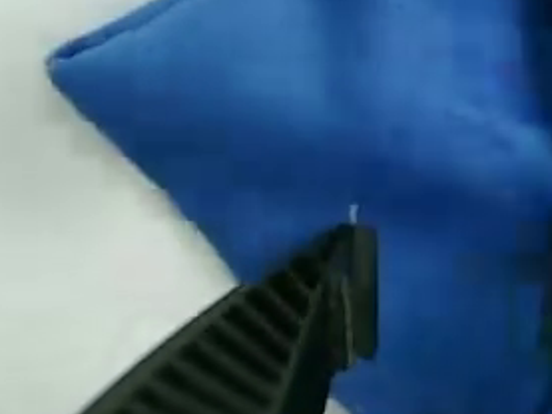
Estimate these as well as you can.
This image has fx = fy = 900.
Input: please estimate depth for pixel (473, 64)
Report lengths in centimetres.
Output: ~13.5 centimetres
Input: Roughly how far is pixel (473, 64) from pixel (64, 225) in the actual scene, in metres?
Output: ~0.077 metres
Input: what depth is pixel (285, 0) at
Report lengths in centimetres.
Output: ~13.5 centimetres
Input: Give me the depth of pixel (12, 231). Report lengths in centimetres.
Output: ~16.7 centimetres
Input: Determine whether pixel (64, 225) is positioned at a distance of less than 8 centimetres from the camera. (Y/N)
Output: N
